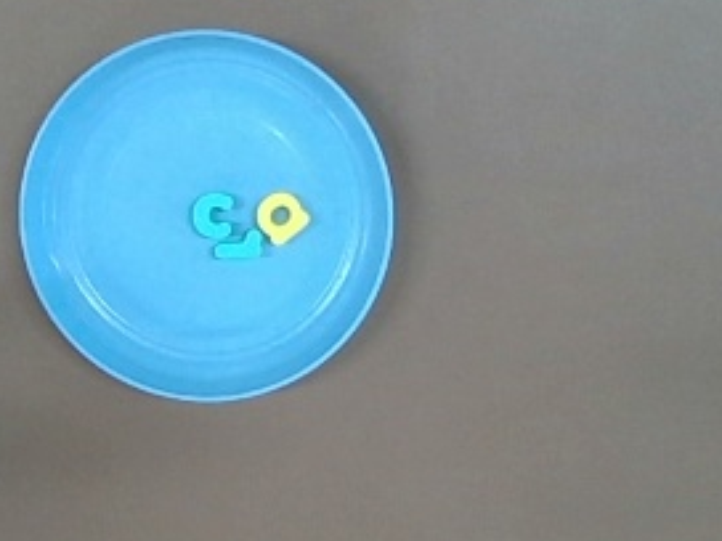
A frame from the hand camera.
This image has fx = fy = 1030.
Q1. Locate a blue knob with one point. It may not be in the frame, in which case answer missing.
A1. missing

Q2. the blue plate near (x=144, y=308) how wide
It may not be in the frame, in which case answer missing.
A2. 19.7cm

